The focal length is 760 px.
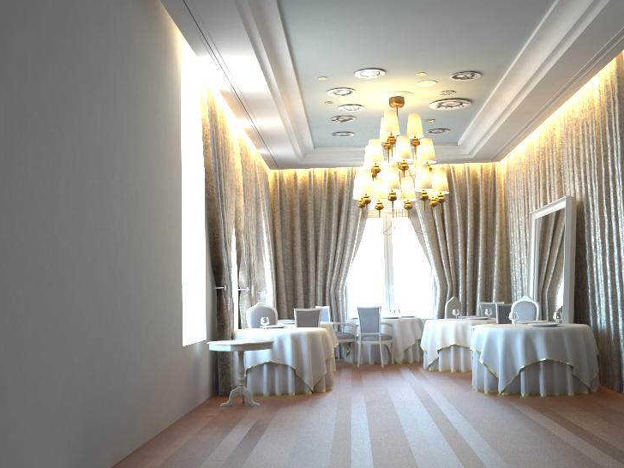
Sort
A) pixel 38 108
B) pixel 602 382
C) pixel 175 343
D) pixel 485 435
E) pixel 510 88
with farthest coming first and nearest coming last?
pixel 510 88 > pixel 602 382 > pixel 175 343 > pixel 485 435 > pixel 38 108

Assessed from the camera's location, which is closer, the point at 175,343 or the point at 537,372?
the point at 175,343

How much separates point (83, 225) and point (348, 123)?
8.44m

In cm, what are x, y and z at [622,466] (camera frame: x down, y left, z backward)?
(169, -226, -560)

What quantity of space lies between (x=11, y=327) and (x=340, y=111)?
8.86 meters

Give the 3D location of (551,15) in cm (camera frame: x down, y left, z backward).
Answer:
(-238, -260, -823)

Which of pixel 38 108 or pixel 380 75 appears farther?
pixel 380 75

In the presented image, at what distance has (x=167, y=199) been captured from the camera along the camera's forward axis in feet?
26.3

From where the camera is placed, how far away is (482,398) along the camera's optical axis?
30.8 ft

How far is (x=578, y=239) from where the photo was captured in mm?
11249

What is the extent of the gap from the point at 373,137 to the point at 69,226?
395 inches

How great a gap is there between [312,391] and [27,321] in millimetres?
6258

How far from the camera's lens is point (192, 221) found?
1006 cm

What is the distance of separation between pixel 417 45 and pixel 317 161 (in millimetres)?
6665

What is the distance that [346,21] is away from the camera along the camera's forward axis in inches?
331

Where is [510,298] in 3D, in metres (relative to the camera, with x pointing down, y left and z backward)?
(1.37, -4.22, -16.25)

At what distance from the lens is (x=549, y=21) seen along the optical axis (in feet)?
27.6

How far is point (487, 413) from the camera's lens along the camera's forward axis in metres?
8.19

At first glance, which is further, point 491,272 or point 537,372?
point 491,272

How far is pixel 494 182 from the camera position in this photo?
16.4 m

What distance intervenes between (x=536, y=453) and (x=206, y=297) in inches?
201

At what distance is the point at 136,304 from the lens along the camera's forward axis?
6771 mm

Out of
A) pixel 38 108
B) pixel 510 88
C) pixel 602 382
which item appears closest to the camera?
pixel 38 108
